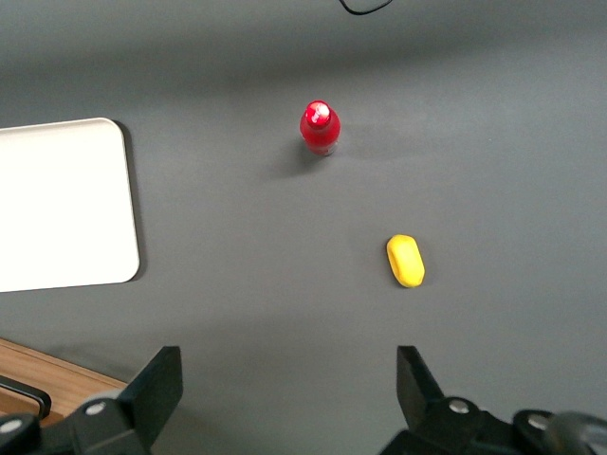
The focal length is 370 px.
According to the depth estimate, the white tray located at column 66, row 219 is 0.587 metres from the camera.
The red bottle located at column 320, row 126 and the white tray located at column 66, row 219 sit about 0.453 metres from each other.
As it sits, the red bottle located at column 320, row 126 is 0.166 metres tall.
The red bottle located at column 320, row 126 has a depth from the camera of 0.409 metres.
